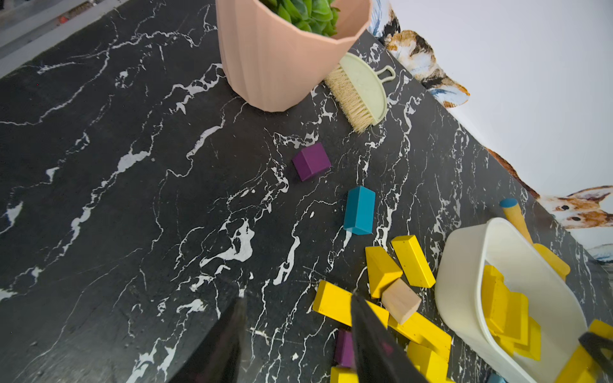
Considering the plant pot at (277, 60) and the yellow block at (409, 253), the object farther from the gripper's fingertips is the yellow block.
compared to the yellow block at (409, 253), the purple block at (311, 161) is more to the left in this shot.
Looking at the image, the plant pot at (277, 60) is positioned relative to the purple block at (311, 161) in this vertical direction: up.
